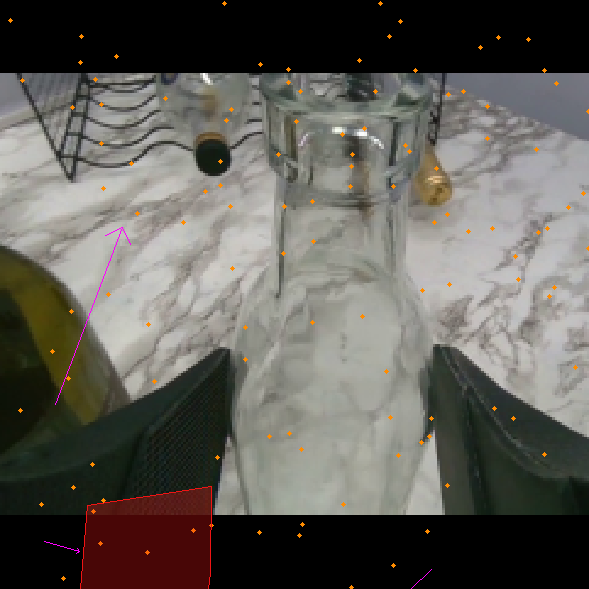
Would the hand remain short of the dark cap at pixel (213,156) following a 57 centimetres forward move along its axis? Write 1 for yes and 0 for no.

0

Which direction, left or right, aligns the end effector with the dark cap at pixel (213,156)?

left

